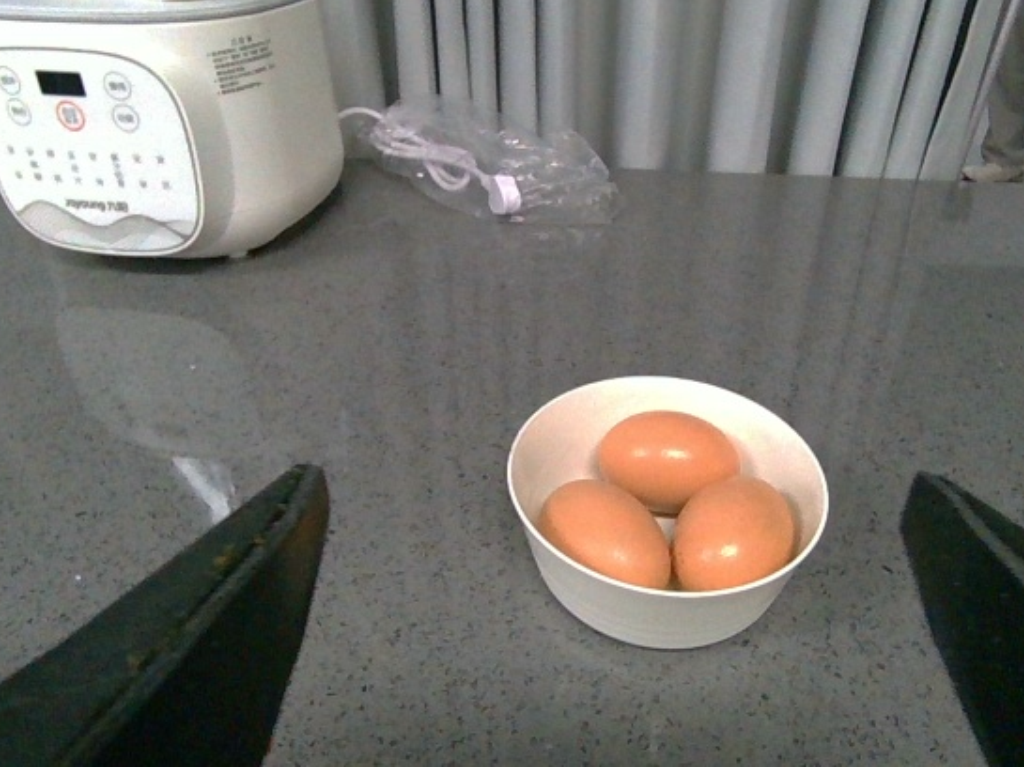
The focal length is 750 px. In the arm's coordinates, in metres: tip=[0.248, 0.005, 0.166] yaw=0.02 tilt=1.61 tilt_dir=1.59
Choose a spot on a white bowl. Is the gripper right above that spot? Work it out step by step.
White bowl: pixel (662, 606)
Going straight down, the gripper lands: below the image
Offset right in the image ≈ 0.028 m
Offset up in the image ≈ 0.093 m
Image right, in the arm's axes = (cos(yaw), sin(yaw)) = (cos(0.02), sin(0.02)) = (1.000, 0.020)
Image up, in the arm's axes = (-sin(yaw), cos(yaw)) = (-0.020, 1.000)
Move = offset right · image right + offset up · image up = 0.028 · (1.000, 0.020) + 0.093 · (-0.020, 1.000) = (0.026, 0.094) m
New position = tip + move = (0.248, 0.005) + (0.026, 0.094) = (0.274, 0.099) m
Distance to move = √(0.026² + 0.094²) = 0.098 m
Lined up (within 0.02 m)? 0.098 ≥ 0.02, so no
